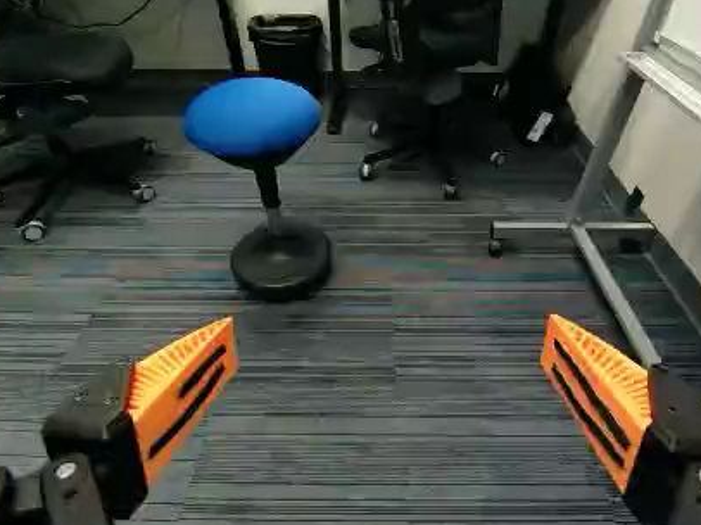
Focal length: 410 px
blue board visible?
no
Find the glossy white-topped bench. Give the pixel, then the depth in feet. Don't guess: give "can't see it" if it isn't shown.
can't see it
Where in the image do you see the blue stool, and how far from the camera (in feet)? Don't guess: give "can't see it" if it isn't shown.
(252, 123), 3.0 ft
